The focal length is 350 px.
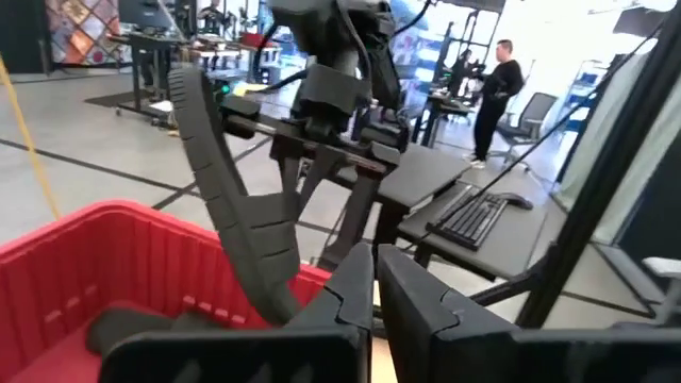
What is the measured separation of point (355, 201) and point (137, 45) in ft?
13.29

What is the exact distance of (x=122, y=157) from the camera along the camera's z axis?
308.7 cm

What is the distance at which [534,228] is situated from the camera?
1.15 meters

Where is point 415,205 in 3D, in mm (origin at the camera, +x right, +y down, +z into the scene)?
(212, 31, 1011)

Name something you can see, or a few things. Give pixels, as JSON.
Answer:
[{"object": "held slide", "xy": [239, 217]}, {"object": "person", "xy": [495, 90]}]

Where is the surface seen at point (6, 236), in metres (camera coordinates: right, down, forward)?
(-1.937, 0.239, 1.965)

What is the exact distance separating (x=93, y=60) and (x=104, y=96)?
1.50 metres

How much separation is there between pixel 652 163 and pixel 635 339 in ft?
13.21

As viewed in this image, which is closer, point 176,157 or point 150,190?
point 150,190

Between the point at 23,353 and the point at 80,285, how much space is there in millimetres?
104

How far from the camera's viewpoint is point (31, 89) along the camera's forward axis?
425.9 cm

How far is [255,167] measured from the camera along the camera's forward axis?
3460 millimetres

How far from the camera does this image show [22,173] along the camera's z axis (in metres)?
2.56

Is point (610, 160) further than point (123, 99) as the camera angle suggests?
No

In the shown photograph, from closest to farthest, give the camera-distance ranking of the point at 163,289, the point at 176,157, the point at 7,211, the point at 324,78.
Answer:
the point at 324,78 < the point at 163,289 < the point at 7,211 < the point at 176,157

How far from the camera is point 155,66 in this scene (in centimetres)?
405.7

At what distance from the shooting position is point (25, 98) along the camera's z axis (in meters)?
3.95

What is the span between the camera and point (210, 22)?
4.90 m
